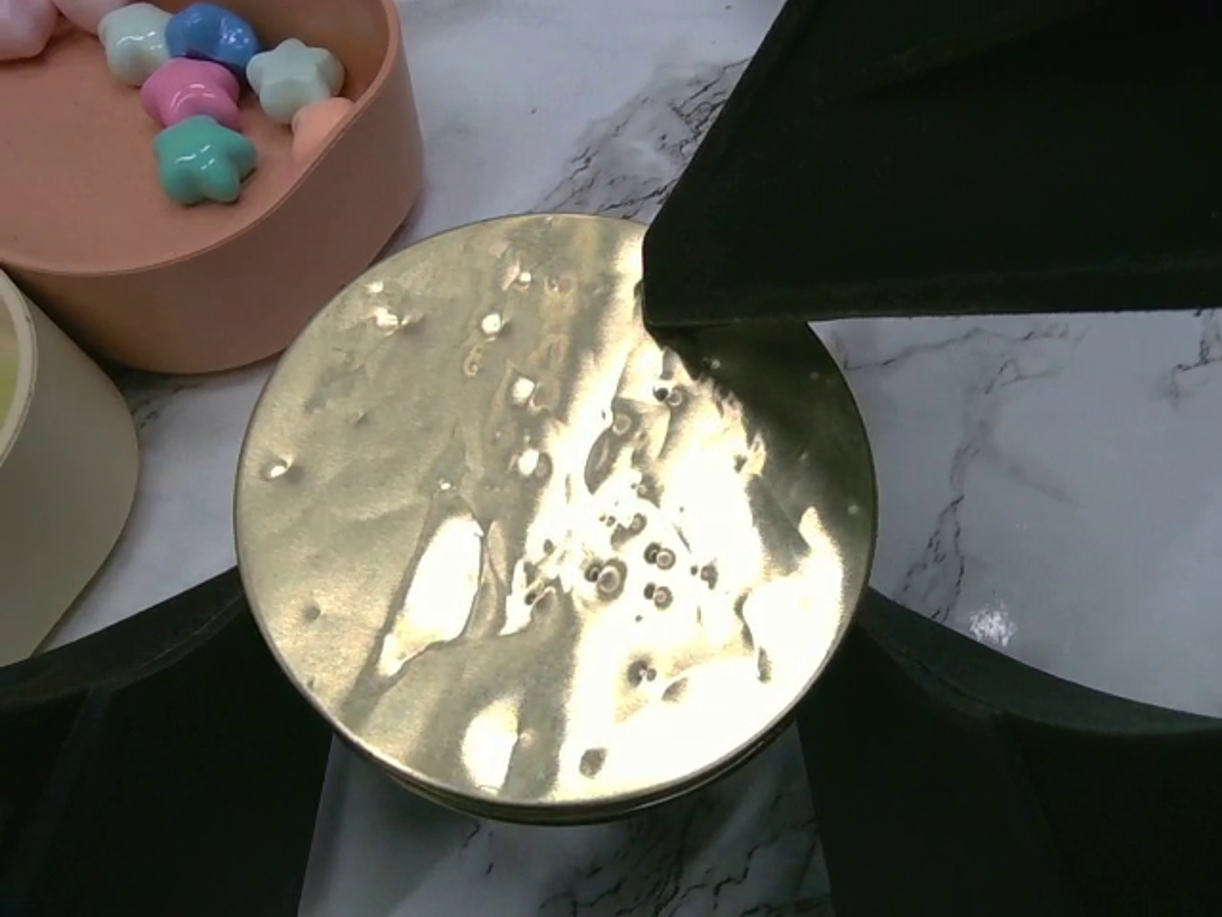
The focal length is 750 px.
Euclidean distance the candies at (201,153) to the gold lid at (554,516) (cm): 15
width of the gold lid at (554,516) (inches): 3
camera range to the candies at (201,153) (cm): 18
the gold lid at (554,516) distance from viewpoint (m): 0.09
